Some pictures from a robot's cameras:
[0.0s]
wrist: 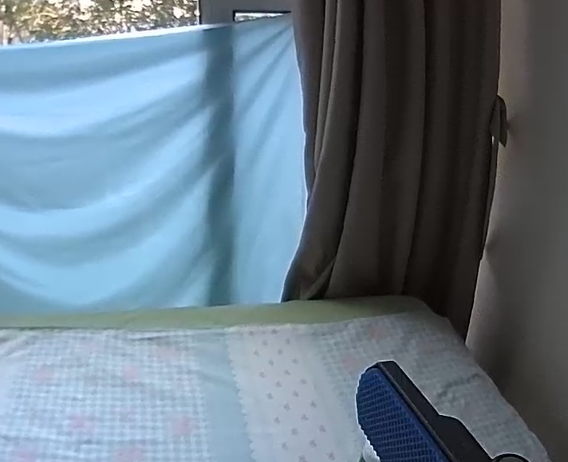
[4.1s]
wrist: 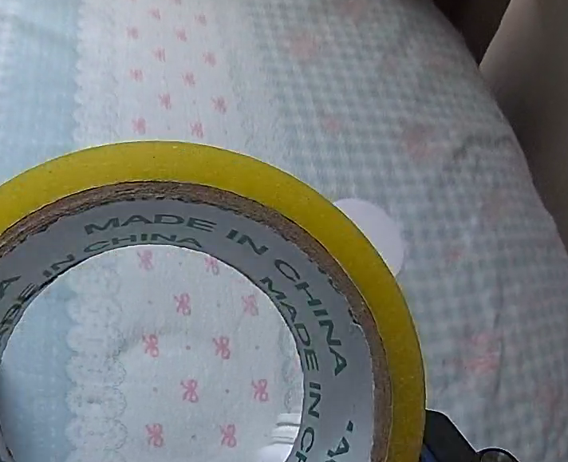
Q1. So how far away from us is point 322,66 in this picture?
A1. about 47.9 cm

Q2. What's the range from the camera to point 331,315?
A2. about 9.6 cm

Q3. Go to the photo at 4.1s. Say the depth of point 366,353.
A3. about 9.0 cm

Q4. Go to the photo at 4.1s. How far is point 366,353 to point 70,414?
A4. about 23.3 cm

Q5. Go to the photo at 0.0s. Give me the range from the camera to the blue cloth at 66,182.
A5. about 106.4 cm

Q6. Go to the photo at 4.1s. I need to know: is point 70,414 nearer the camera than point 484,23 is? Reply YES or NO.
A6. YES

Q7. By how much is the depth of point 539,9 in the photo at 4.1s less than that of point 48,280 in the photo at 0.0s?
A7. 50.9 cm

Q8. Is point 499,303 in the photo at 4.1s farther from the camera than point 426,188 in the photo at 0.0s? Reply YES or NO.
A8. NO

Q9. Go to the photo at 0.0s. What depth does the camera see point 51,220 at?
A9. about 108.4 cm

